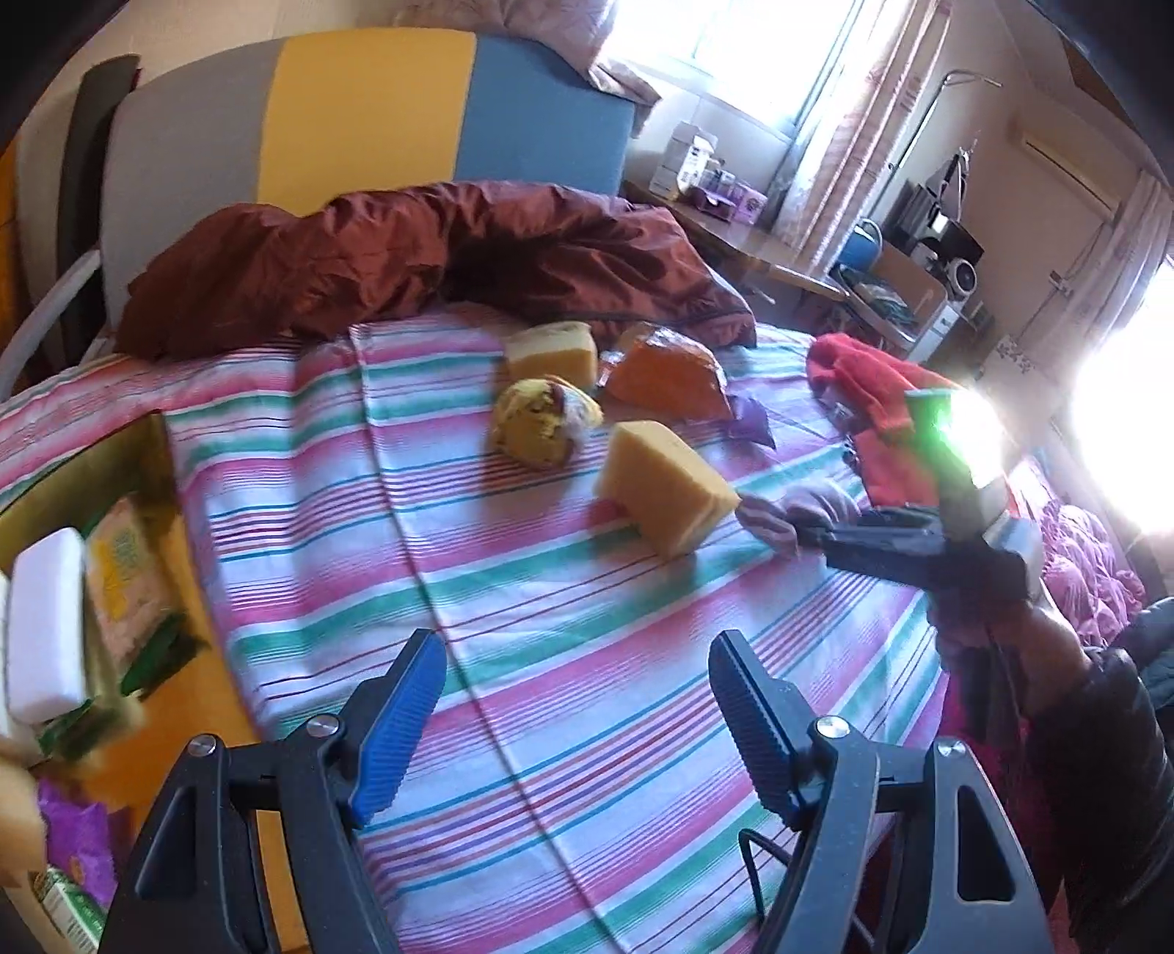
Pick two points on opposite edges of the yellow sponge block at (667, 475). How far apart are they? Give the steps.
Physical span: about 5.5 cm
Edge pixels: (629, 514), (692, 450)
Span in pixels = sqrt((692 - 629)^2 + (514 - 450)^2) = 90 px
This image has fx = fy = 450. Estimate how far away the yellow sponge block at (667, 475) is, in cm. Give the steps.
Depth = focal length * physical span / span in pixels = 450 * 5.5 / 90 = 27.5 cm
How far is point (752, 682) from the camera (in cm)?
8.8
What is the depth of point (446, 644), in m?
0.198
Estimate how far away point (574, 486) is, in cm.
28.6
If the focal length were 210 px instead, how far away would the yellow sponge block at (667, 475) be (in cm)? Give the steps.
Depth = focal length * physical span / span in pixels = 210 * 5.5 / 90 = 12.8 cm
